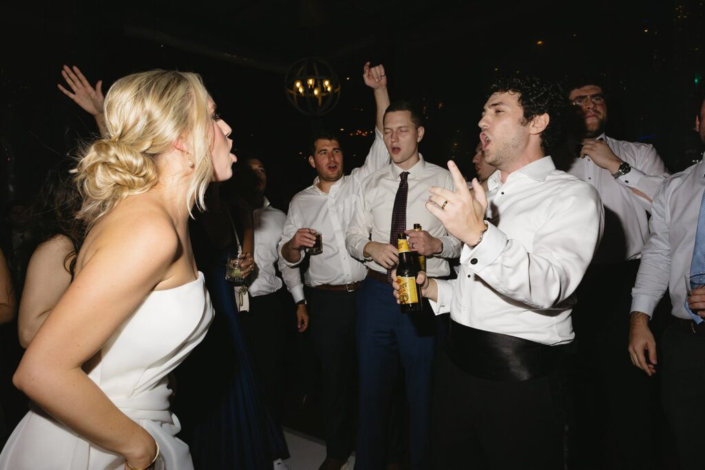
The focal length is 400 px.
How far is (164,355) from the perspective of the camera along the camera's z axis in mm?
1172

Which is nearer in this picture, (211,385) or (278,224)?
(211,385)

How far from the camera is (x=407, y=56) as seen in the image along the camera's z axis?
6535mm

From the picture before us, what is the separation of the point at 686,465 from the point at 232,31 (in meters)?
7.68

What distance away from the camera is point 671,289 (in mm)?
1904

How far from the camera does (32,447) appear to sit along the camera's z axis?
1138 mm

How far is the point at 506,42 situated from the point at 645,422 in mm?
4821

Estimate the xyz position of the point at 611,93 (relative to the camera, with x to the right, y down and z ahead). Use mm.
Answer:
(2845, -1561, 4371)

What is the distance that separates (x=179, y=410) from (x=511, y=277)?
2.04 metres

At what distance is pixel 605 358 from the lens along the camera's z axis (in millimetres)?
2496

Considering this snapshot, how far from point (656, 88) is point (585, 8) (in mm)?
1348

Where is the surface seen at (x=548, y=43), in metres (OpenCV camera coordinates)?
(2.44, -2.40, 4.96)

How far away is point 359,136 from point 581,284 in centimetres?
569

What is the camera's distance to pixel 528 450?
153 cm

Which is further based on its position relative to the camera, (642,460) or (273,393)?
(273,393)

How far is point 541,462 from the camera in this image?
152 cm

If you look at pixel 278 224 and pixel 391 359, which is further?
pixel 278 224

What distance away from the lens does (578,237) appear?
4.67 feet

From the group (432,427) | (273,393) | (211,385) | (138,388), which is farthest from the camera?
(273,393)

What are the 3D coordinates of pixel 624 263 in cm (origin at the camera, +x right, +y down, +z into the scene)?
(180, 19, 263)

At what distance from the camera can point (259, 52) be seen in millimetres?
7543

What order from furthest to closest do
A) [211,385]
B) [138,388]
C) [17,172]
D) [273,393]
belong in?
[17,172], [273,393], [211,385], [138,388]

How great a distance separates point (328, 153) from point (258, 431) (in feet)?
7.10
